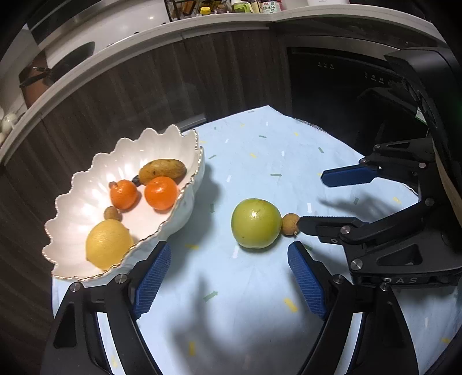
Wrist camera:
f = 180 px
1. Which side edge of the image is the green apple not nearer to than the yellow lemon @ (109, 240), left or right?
Left
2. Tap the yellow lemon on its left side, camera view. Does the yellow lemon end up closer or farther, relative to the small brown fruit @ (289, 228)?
Closer
